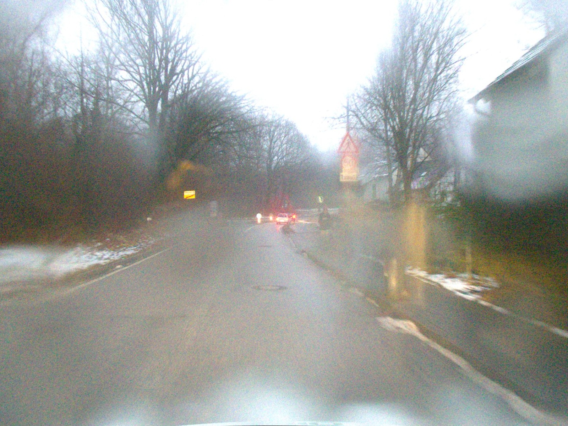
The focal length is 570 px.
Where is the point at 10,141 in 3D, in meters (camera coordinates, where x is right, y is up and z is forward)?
(-8.10, 2.03, 16.73)

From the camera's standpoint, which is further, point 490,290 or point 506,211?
point 490,290

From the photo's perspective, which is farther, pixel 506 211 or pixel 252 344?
pixel 506 211

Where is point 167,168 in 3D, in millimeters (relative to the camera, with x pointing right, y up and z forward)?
(-8985, 3260, 44024)

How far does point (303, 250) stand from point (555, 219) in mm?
13476

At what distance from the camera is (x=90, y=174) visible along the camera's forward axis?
25739 millimetres

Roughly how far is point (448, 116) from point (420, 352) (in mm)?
18740

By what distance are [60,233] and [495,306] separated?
16376 millimetres

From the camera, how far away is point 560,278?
7379mm

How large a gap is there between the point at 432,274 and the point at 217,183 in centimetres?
3347

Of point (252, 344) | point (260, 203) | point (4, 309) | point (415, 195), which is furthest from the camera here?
point (260, 203)

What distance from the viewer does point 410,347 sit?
22.9ft

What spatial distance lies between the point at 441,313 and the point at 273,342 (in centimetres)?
268

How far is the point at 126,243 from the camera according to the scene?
1036 inches

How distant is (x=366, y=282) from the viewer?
475 inches

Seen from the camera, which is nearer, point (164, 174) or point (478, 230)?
point (478, 230)

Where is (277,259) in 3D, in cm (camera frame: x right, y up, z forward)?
(-24, -152, 1965)

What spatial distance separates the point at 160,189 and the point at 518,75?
1221 inches

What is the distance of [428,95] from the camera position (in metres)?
24.5

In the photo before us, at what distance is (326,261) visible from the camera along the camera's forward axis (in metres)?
17.4

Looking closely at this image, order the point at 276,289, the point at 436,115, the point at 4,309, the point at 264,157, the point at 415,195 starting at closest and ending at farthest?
the point at 4,309
the point at 276,289
the point at 436,115
the point at 415,195
the point at 264,157

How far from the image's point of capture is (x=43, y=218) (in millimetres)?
19472

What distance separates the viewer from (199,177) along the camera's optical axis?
44.5 meters
